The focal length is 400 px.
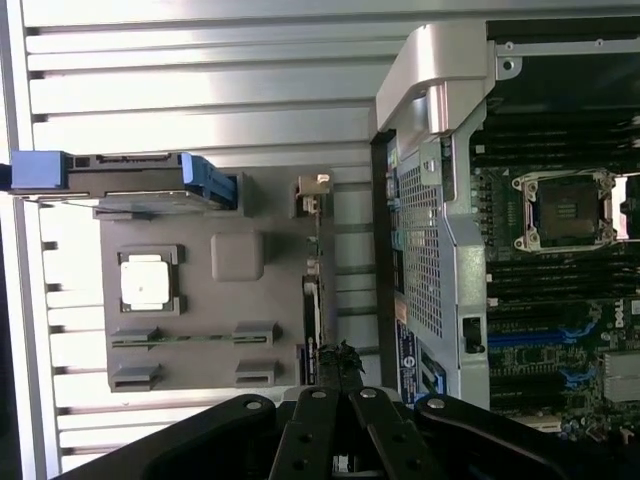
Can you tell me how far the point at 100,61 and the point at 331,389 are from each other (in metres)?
0.395

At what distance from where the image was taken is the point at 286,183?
0.368 metres

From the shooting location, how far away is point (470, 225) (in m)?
0.218

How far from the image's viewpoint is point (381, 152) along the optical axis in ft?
1.169

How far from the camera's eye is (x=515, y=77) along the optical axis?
0.214 metres

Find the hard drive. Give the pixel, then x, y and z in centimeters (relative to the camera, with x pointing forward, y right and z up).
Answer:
(120, 172), at (21.7, -11.0, 4.0)

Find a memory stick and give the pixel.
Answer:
[191,337]

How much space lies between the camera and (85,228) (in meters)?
0.371

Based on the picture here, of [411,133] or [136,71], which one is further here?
[136,71]

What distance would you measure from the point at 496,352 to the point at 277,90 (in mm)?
321

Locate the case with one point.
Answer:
[425, 231]

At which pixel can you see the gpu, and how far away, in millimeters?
(311, 290), 301 millimeters

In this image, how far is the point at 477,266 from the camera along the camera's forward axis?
210mm

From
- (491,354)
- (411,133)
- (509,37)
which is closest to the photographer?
(509,37)

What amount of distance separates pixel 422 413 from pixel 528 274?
1.026 feet

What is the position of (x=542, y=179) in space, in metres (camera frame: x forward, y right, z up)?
(0.358, 0.205, 0.060)

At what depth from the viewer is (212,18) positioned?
0.368 meters

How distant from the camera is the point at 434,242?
24.4 cm

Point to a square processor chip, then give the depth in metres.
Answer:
[147,280], 0.350 metres

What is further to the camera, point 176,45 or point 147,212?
point 176,45

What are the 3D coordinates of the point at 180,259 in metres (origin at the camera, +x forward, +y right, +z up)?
(0.361, -0.127, -0.014)

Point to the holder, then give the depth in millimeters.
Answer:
(216, 311), 370 millimeters

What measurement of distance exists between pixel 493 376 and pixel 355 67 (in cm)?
31.9
